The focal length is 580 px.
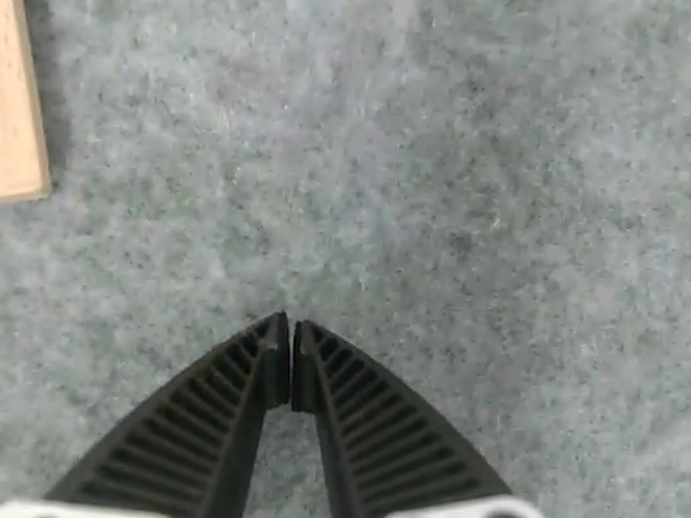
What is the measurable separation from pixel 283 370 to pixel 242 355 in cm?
1.1

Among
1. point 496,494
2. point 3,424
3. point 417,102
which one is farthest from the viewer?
point 417,102

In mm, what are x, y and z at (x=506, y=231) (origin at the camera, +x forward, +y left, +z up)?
(159, -44, 7)

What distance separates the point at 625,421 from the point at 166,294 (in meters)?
0.126

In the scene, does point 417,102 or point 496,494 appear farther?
point 417,102

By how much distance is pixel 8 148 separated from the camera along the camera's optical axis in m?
0.125

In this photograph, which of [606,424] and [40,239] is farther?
[606,424]

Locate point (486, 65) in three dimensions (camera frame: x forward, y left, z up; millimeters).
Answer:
(161, -39, 54)

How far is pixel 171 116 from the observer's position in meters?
0.143

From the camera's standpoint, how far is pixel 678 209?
0.170 meters

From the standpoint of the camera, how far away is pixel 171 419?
97 mm

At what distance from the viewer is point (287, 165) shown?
148 millimetres

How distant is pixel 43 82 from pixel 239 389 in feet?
0.298

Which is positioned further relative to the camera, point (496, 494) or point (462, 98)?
point (462, 98)

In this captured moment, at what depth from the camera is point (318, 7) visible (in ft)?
0.499

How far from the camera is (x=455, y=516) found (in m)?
0.076

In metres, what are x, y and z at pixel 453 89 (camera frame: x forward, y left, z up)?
(0.159, -0.029, 0.046)

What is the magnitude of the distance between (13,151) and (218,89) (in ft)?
0.164

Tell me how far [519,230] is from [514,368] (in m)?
0.037

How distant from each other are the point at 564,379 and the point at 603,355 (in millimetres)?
13

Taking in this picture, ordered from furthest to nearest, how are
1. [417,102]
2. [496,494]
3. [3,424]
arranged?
[417,102] → [3,424] → [496,494]

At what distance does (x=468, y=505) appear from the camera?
7.8cm

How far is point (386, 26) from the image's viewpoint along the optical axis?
0.156 metres
